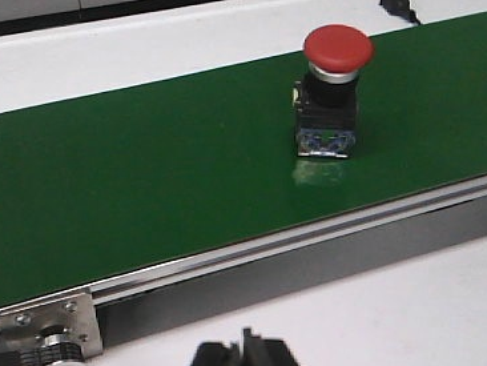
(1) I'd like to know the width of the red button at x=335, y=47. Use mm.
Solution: about 38 mm
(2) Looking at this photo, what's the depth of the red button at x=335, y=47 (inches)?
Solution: about 14.1 in
